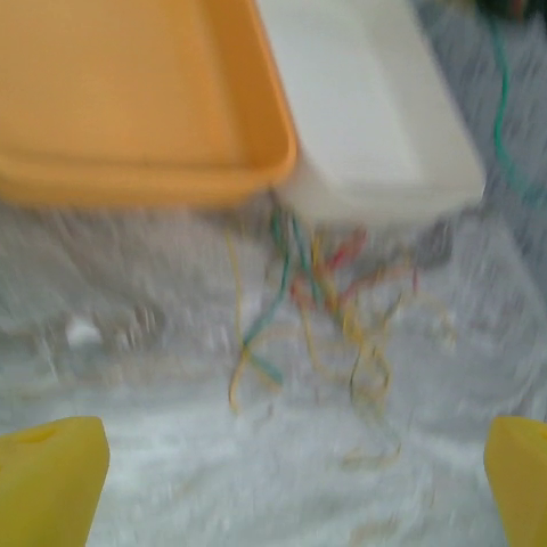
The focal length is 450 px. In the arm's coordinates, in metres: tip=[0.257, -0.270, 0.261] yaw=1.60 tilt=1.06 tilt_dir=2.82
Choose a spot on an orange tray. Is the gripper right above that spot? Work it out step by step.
Orange tray: pixel (76, 103)
Where the gripper would land: (93, 494)
Offset right in the picture ≈ -0.076 m
Offset up in the picture ≈ 0.282 m
Picture right, in the arm's axes = (cos(yaw), sin(yaw)) = (cos(1.60), sin(1.60)) = (-0.029, 1.000)
Picture up, in the arm's axes = (-sin(yaw), cos(yaw)) = (-1.000, -0.029)
Move = offset right * picture right + offset up * picture up = -0.076 * (-0.029, 1.000) + 0.282 * (-1.000, -0.029) = (-0.280, -0.084) m
Goal = tip + move = (0.257, -0.270) + (-0.280, -0.084) = (-0.023, -0.354) m
Distance to move = sqrt((-0.280)^2 + (-0.084)^2) = 0.292 m
Lined up (within 0.02 m)? 0.292 >= 0.02, so no
